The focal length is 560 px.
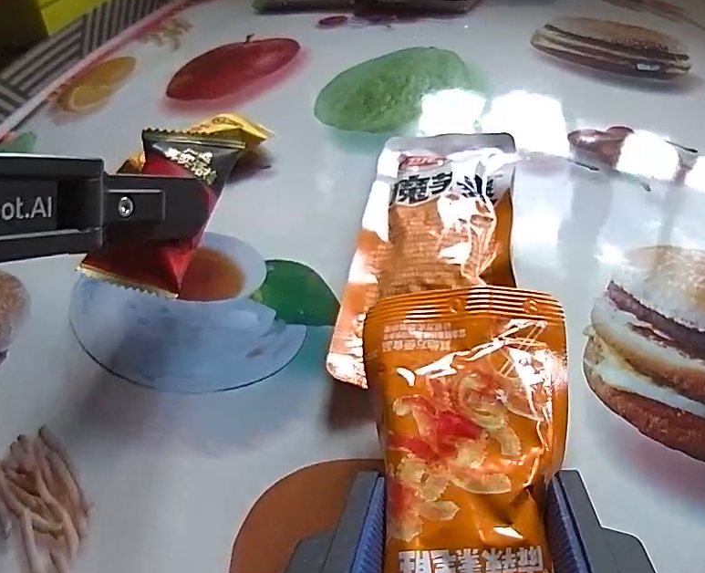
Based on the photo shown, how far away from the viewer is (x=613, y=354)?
0.15 meters

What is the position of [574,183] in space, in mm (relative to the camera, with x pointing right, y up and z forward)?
(82, 40, 198)

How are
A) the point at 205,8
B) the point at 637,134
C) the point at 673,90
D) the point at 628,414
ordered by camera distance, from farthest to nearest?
the point at 205,8 → the point at 673,90 → the point at 637,134 → the point at 628,414

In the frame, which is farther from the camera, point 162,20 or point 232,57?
point 162,20

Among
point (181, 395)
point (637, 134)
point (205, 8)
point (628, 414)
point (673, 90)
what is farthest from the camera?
point (205, 8)

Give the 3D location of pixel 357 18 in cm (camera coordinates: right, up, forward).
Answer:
(-0.3, 17.8, 34.5)

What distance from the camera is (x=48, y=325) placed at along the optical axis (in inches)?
7.89

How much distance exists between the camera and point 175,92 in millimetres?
313

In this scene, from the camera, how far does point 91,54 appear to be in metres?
0.44

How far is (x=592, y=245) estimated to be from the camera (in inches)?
6.92

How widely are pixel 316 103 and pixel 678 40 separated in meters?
0.22

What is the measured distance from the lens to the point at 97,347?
18.7 centimetres

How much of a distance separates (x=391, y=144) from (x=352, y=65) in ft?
0.30

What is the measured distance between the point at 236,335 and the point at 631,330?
0.12m

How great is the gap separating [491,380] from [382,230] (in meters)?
0.08

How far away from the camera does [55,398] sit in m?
0.18

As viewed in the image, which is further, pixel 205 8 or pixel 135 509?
pixel 205 8

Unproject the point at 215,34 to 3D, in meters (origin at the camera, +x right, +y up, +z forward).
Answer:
(-0.105, 0.182, 0.372)

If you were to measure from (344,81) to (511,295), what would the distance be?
0.18 meters

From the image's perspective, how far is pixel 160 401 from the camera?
0.544ft

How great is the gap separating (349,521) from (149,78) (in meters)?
0.33

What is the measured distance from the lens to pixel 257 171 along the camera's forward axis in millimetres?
237

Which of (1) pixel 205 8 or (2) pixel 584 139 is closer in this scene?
(2) pixel 584 139
